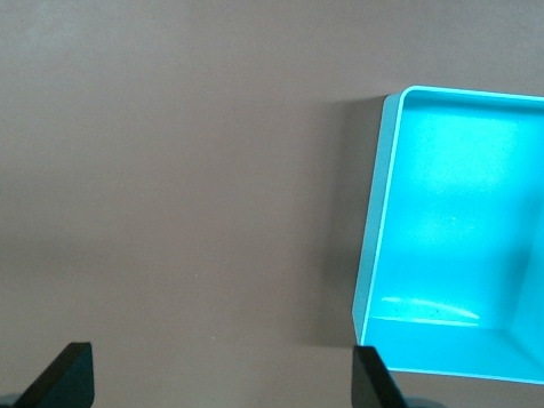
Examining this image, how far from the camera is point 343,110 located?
0.539 metres

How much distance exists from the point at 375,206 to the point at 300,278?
147 mm

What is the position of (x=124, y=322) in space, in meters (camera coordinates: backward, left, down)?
(-0.612, 0.207, 0.166)

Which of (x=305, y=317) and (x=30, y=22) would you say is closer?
(x=30, y=22)

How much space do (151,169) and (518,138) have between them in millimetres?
457

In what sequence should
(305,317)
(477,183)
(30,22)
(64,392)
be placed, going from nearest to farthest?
(64,392)
(30,22)
(477,183)
(305,317)

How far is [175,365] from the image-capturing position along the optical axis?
2.070 feet

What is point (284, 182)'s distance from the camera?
0.561 meters

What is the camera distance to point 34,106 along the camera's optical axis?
0.532m

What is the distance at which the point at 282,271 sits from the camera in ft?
1.949

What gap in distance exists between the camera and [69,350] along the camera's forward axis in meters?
0.141

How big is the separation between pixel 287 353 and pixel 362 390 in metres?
0.516

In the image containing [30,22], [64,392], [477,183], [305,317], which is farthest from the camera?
[305,317]

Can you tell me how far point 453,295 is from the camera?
0.606 meters

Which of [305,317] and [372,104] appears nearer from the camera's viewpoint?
[372,104]

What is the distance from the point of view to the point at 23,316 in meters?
0.608

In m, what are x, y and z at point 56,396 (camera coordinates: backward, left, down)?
(-0.121, 0.060, 0.053)

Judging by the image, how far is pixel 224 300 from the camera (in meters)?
0.604

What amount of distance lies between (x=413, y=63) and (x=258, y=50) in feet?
0.602

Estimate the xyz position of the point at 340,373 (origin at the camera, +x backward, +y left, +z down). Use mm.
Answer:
(-636, -96, 240)

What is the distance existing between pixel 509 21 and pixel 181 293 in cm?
52.7

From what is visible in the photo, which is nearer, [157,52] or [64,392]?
[64,392]

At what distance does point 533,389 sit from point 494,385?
0.182ft
